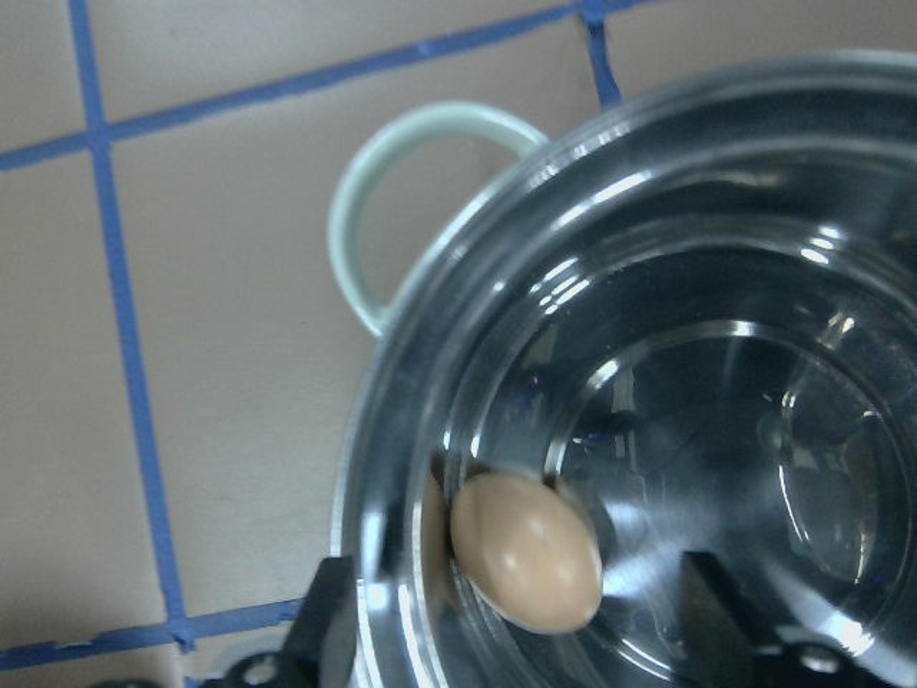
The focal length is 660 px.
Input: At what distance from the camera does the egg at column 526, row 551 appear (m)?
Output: 0.218 m
